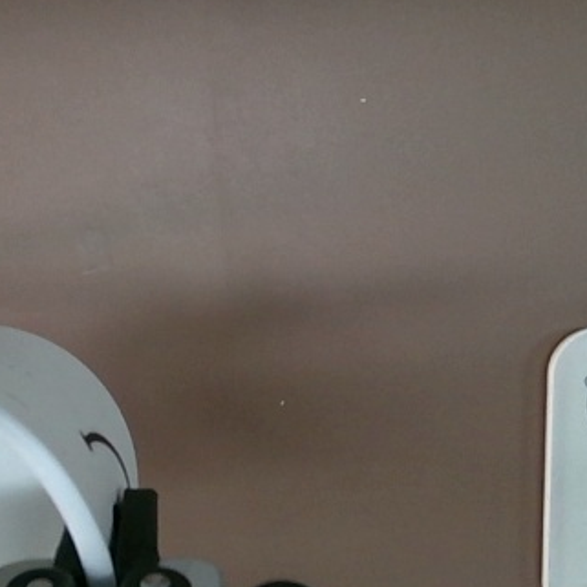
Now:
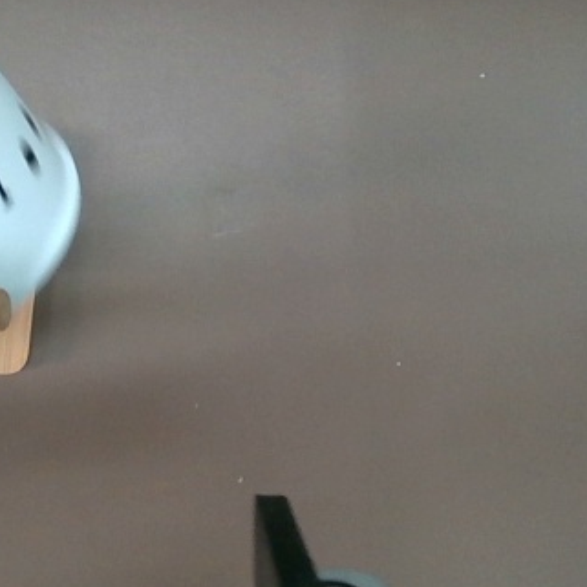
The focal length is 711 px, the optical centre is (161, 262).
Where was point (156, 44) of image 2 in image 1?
[22, 91]
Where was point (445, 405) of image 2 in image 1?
[336, 447]
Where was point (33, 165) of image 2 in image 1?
moved
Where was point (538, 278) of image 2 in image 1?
[438, 314]
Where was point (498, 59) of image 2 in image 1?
[380, 83]
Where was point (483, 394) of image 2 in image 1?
[379, 436]
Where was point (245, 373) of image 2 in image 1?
[121, 409]
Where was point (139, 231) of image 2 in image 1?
[12, 270]
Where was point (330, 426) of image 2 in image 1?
[210, 465]
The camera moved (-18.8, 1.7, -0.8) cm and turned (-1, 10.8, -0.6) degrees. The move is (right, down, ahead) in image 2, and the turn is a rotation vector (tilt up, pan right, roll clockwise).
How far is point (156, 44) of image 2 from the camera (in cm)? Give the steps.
Same point in image 1: (22, 91)
Lens distortion: small
With the camera's turn undone = (22, 91) rotated by (1, -10.8, 0.6) degrees = (-123, 65)
Disparity in x = -123 − 156 = -279 px
Pixels from centre = -123 − 161 = -284 px
Depth = (focal length × move right − pixels from centre × move ahead) / disparity = (711 × (-18.8) − (-284) × (-0.8)) / (-279) = (-13366.8 − 227.2) / (-279) = -13594 / (-279) = 48.7 cm
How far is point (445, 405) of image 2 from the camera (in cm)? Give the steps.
Same point in image 1: (336, 447)
Lens distortion: small
With the camera's turn undone = (336, 447) rotated by (1, -10.8, 0.6) degrees = (196, 430)
Disparity in x = 196 − 445 = -249 px
Pixels from centre = 196 − 161 = 35 px
Depth = (focal length × move right − pixels from centre × move ahead) / disparity = (711 × (-18.8) − 35 × (-0.8)) / (-249) = (-13366.8 − (-28)) / (-249) = -13338.8 / (-249) = 53.6 cm
